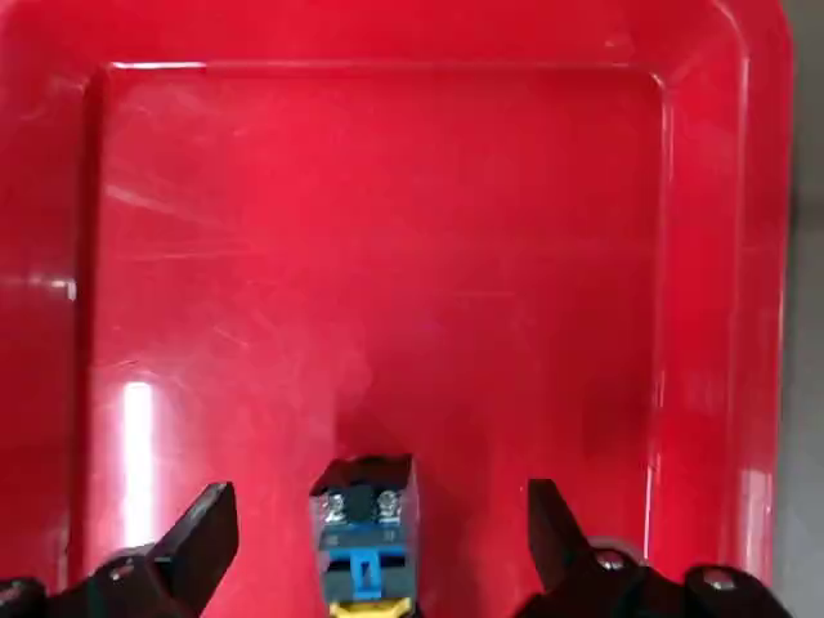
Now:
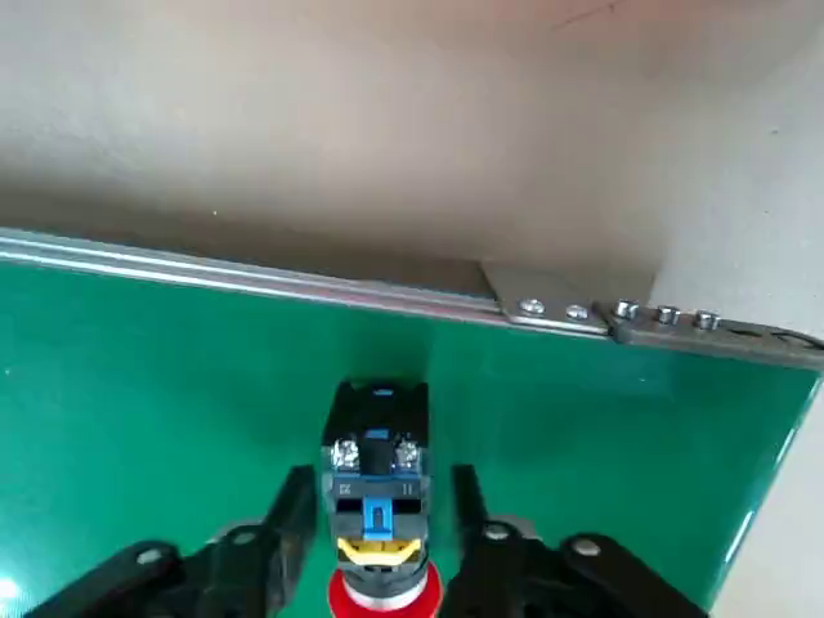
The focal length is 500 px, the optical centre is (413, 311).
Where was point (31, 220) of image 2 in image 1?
out of view
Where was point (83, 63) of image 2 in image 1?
out of view
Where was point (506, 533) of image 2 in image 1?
on the gripper
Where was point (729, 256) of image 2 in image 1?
out of view
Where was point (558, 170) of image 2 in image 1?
out of view
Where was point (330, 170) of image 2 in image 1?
out of view
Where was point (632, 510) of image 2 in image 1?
out of view
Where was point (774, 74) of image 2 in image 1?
out of view
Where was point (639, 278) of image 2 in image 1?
out of view
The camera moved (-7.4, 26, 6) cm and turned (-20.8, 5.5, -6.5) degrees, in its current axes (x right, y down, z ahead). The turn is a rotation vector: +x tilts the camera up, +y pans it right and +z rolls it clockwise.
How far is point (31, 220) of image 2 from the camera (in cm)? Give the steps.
Same point in image 1: out of view, so can't triangulate
Depth by eye ≈ 21.3 cm
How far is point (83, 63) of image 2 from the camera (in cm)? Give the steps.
Same point in image 1: out of view, so can't triangulate
Depth by eye ≈ 19.2 cm
